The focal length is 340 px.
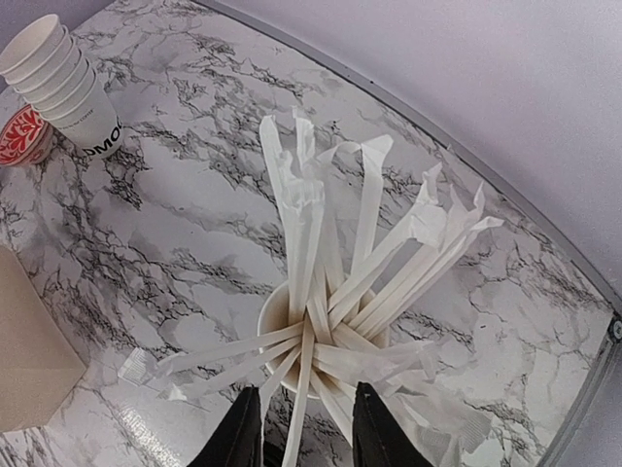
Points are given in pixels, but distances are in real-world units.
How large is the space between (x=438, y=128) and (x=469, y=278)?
201 millimetres

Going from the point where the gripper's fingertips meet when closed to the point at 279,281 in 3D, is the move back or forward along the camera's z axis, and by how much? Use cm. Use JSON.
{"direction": "forward", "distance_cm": 24.4}

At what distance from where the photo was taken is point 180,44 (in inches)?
18.92

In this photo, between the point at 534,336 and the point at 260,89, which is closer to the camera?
the point at 534,336

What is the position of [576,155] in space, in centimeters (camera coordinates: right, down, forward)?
(30.0, -8.3, 27.6)

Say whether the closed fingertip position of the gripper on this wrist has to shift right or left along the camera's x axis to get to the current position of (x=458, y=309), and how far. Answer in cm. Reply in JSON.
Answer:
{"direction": "right", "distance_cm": 16.3}

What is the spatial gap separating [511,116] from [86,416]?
588mm

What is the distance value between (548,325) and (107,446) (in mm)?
519

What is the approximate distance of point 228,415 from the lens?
75 millimetres

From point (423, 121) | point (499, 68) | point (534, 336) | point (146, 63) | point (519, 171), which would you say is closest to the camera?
point (499, 68)

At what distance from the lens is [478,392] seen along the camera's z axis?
29.1 centimetres

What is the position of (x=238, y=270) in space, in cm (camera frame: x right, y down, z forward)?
(-6.7, 4.1, 34.2)

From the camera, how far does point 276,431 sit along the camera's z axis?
28.4 centimetres

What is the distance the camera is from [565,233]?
35.3 centimetres

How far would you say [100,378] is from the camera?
29.8cm

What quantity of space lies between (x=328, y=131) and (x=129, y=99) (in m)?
0.306

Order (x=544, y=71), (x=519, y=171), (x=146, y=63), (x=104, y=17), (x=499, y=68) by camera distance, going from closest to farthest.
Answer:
(x=544, y=71), (x=499, y=68), (x=519, y=171), (x=146, y=63), (x=104, y=17)

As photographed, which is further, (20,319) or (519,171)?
(519,171)

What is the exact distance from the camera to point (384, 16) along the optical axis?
341mm

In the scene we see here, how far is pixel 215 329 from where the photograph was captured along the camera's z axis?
0.320 meters

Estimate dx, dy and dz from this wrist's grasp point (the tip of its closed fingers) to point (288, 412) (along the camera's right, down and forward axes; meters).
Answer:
(-0.015, 0.121, 0.196)

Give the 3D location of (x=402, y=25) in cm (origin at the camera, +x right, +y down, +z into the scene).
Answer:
(11.8, -24.3, 33.5)

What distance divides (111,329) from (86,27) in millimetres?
648

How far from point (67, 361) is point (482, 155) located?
0.551 meters

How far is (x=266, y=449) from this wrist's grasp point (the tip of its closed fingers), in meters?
0.241

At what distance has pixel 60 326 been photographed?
1.042 feet
